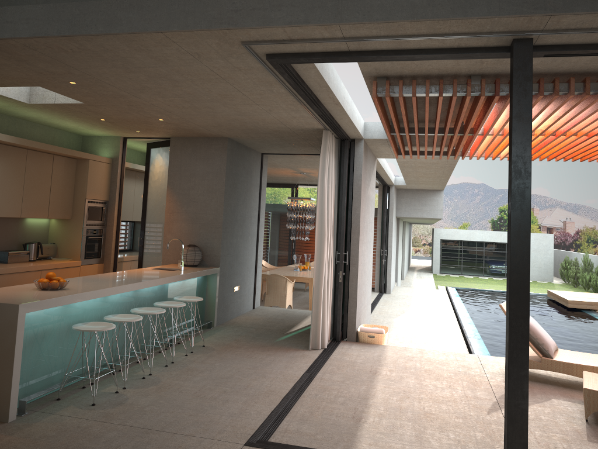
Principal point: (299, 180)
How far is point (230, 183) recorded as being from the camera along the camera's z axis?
8.40m

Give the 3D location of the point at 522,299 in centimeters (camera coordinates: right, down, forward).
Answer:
(143, 76, 331)

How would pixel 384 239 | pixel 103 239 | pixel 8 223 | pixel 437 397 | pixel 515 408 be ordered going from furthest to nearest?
pixel 384 239
pixel 103 239
pixel 8 223
pixel 437 397
pixel 515 408

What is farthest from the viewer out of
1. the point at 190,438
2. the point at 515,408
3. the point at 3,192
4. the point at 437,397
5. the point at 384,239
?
the point at 384,239

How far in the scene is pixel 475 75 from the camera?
4312mm

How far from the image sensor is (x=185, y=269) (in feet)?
24.6

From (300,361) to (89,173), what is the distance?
14.6ft

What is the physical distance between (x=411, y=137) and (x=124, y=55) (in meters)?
4.42

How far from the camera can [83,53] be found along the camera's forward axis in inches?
168

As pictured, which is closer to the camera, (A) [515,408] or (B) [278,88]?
(A) [515,408]

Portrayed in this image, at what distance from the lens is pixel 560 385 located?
5.79 meters

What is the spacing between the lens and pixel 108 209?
8600mm

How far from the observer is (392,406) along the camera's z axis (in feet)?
15.9

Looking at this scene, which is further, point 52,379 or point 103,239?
point 103,239

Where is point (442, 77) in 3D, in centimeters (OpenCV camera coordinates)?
(123, -89, 443)

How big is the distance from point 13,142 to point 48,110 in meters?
0.59

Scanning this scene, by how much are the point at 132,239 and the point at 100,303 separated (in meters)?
5.51

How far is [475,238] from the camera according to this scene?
31.2 m

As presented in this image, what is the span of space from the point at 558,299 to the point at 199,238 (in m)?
11.9

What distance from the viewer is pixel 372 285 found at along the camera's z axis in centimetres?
1990

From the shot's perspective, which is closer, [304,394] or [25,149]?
[304,394]

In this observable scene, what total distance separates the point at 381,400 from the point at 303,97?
121 inches

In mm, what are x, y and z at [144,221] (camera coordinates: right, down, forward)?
(-2705, 713, 9038)
